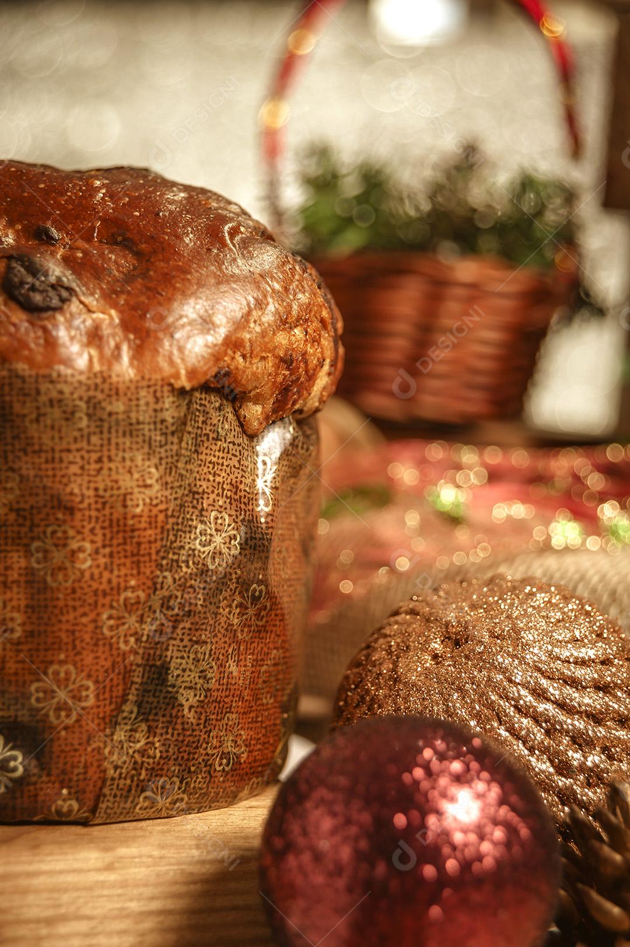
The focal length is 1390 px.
Input: In three-dimensional space, how far apart are the gold glitter ornament at (506, 678) and the green pine foliage at (431, 211)?
Output: Estimated: 368 millimetres.
Input: Tell me which of the gold glitter ornament at (506, 678) and the wicker basket at (438, 332) sits nearer to the lens.
Output: The closer one is the gold glitter ornament.
Input: How far is the surface at (259, 692) located from the wicker basket at (438, 332)?
Output: I get 299 millimetres.
Input: Compute the depth of the green pine foliage at (431, 211) in camera coordinates.
Output: Depth: 715 millimetres.
Input: Give me the range from the camera to the surface at (374, 238).
Output: 725 millimetres or so.
Input: What's the depth to the surface at (245, 664)?
Output: It's about 411 millimetres away.
